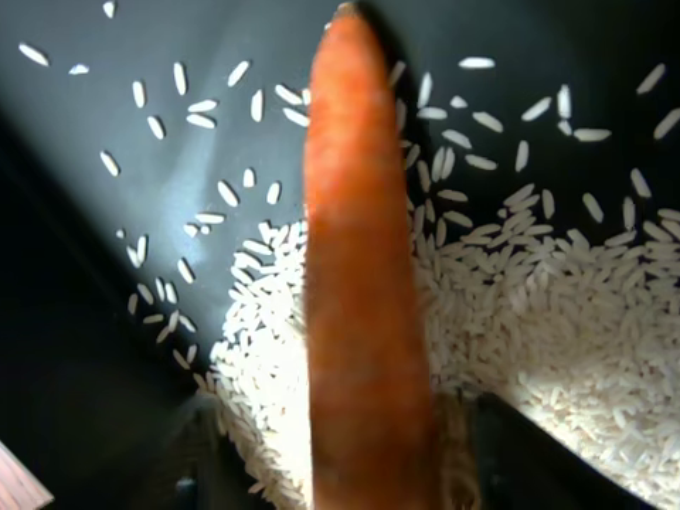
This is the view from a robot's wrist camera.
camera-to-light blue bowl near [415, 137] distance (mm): Not visible.
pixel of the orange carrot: [364, 269]
